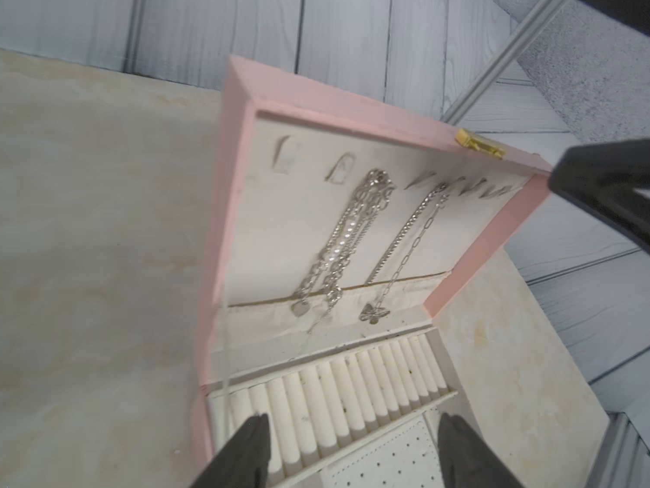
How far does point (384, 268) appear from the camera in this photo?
20.9 cm

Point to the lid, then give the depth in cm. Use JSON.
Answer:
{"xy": [235, 162], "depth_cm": 9.0}

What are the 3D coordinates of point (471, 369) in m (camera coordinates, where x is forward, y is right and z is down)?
(0.404, 0.214, 0.170)

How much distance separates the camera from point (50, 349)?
0.715 ft

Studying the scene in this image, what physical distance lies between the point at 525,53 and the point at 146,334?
803mm

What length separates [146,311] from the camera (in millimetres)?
256

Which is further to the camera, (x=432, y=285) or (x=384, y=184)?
(x=432, y=285)

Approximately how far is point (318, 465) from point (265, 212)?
0.568ft

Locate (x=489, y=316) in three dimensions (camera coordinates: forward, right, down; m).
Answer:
(0.485, 0.288, 0.119)

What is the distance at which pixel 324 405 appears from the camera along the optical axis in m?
0.222

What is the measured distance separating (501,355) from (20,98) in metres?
0.660

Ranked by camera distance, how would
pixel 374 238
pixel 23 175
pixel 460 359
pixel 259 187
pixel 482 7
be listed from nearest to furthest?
pixel 259 187, pixel 374 238, pixel 23 175, pixel 460 359, pixel 482 7

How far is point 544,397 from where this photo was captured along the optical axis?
1.476 feet

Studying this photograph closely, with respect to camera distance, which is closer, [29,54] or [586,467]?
[29,54]

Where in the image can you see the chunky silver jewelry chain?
(343, 243)

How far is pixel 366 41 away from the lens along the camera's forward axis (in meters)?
0.478

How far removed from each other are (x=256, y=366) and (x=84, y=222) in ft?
0.650

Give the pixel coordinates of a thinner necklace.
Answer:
(400, 268)

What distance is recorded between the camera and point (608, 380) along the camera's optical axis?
1.791ft

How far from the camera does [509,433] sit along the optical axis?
0.377m
